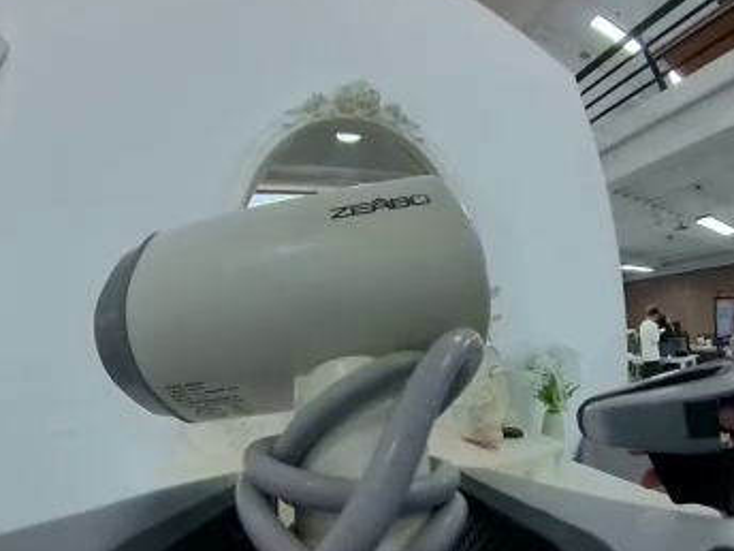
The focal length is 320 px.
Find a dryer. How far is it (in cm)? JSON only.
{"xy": [293, 300], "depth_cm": 9.5}
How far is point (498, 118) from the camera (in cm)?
77.8
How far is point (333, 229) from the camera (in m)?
0.097
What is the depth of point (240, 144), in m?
0.575
